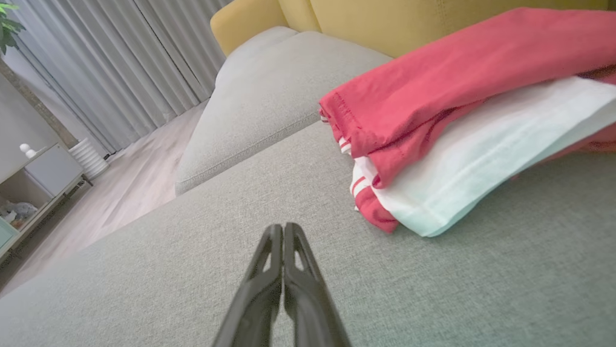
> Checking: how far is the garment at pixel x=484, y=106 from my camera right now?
7.6 in
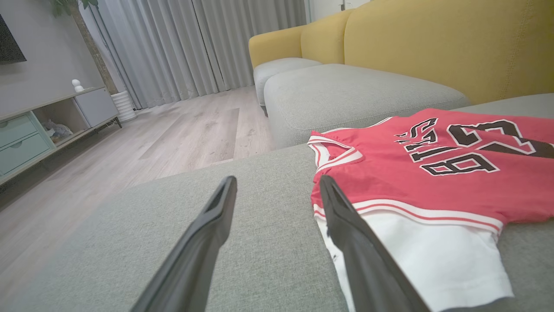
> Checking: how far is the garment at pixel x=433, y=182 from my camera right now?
8.8 in
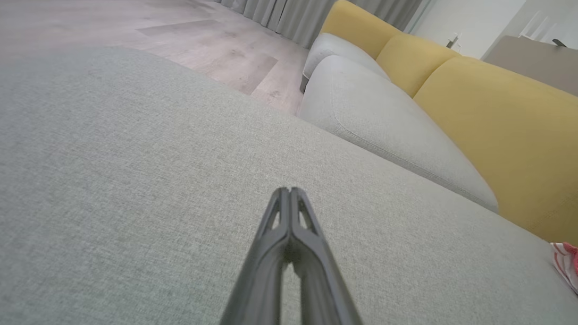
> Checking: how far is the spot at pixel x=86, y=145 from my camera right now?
7.3 in
